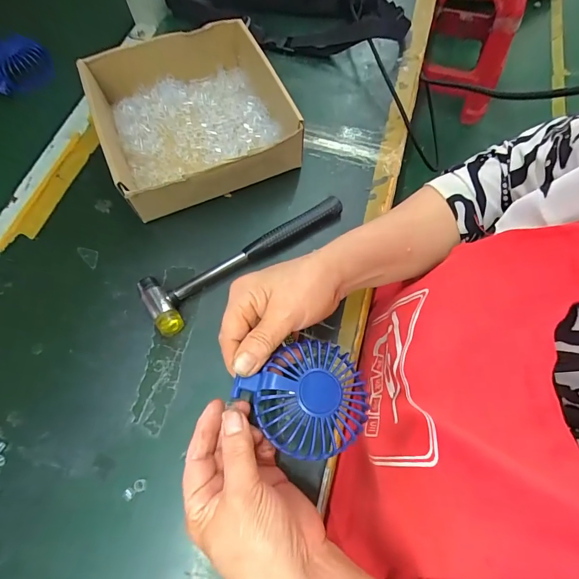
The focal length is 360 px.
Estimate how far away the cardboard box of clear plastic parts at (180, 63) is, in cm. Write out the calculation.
Opposite edges: (100, 146), (282, 81)
Physical size: about 22.8 cm
Apparent size = sqrt((282 - 100)^2 + (146 - 81)^2) = 193 px
Depth = focal length * physical size / apparent size = 360 * 22.8 / 193 = 42.5 cm
